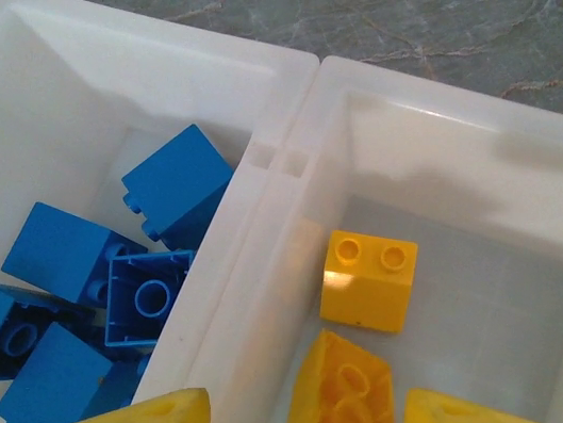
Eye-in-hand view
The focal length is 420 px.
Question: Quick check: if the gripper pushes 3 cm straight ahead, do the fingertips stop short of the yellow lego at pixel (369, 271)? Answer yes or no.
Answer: yes

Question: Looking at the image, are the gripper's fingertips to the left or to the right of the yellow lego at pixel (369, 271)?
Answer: left

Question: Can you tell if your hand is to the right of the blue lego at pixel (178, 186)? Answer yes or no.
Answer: yes

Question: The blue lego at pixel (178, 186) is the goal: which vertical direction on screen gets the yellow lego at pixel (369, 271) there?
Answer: up

